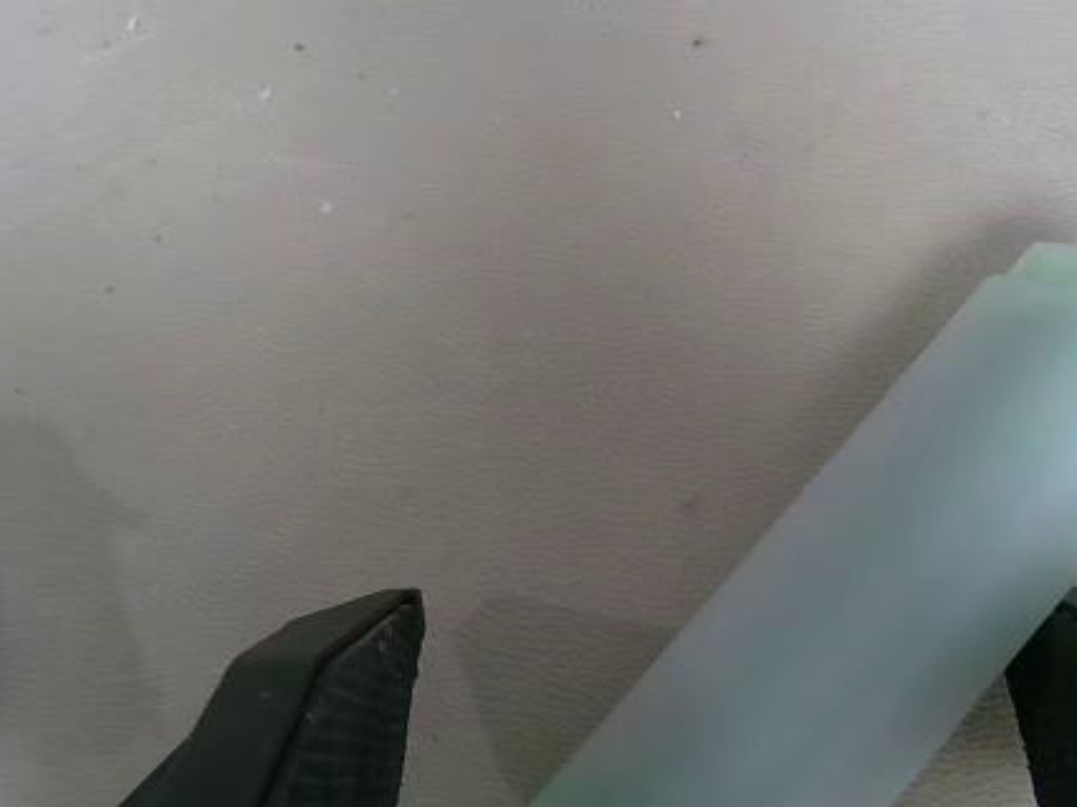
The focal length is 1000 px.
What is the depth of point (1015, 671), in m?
0.096
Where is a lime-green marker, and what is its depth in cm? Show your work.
Location: (845, 679)
Opposite edges: (686, 625), (891, 803)
Size in pixels = sqrt((891 - 686)**2 + (803 - 625)**2) = 271 px
True size ~ 2.4 cm
Distance = focal length * true size / size in pixels = 1000 * 2.4 / 271 = 8.9 cm
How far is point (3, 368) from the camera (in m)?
0.121
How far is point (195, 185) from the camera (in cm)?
12.2
